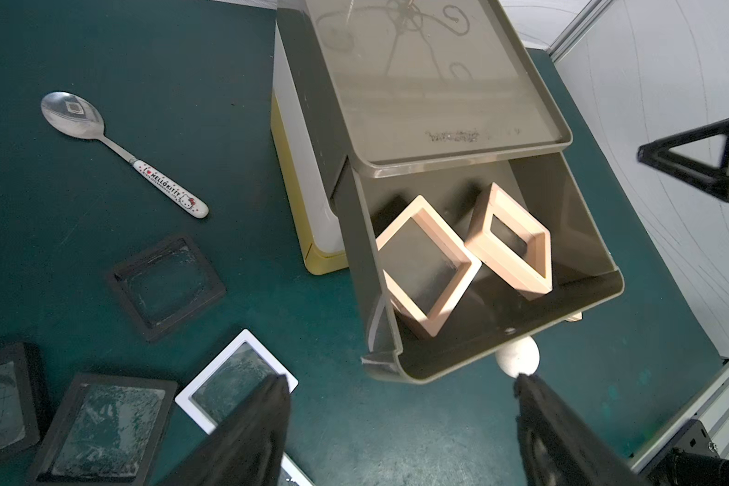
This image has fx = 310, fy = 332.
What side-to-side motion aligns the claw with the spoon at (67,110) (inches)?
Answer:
12.6in to the left
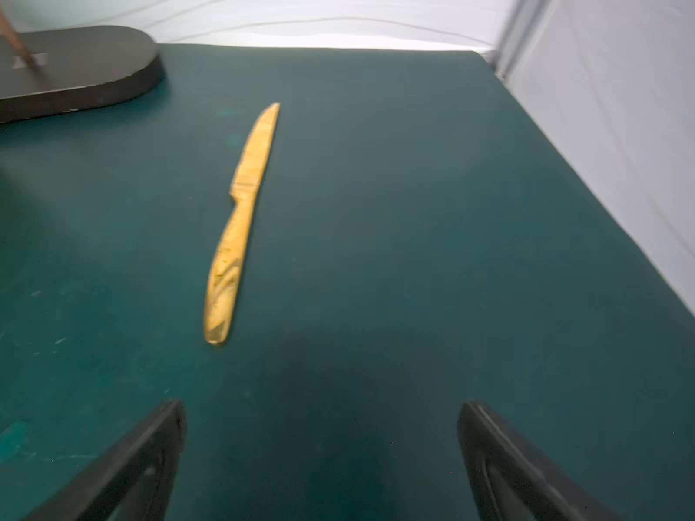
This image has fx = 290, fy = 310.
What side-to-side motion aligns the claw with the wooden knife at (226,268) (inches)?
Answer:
2.4in to the left
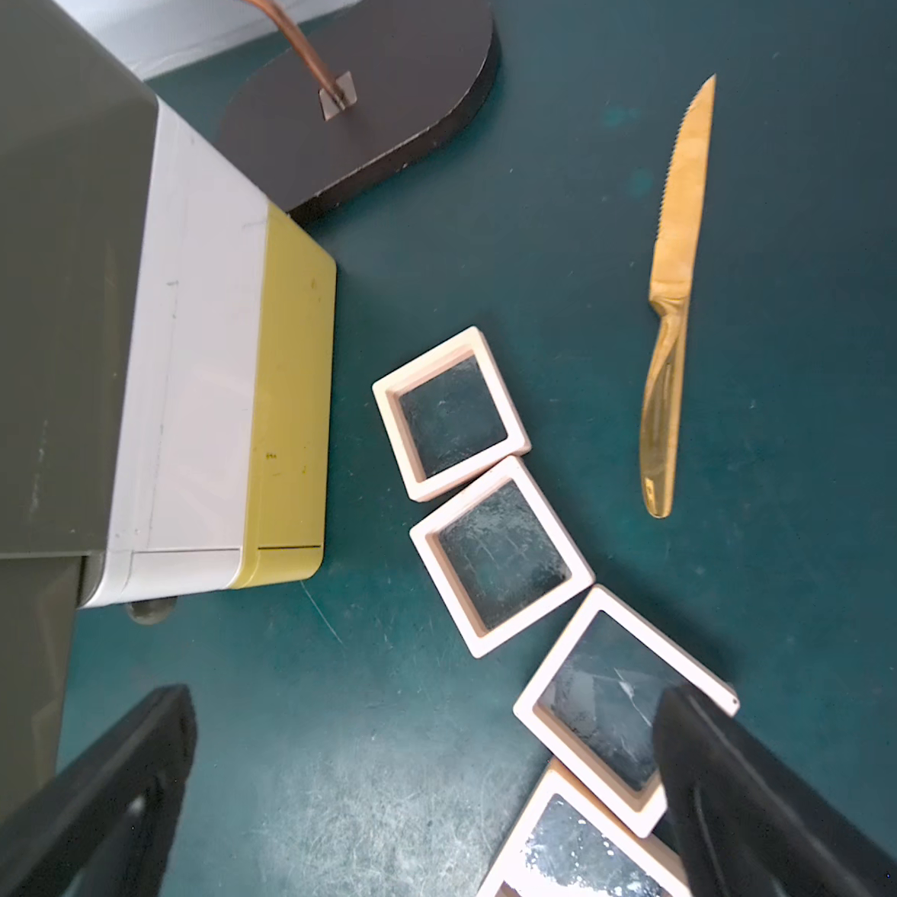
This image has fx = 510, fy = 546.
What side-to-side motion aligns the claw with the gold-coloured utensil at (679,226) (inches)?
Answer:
5.5in to the right
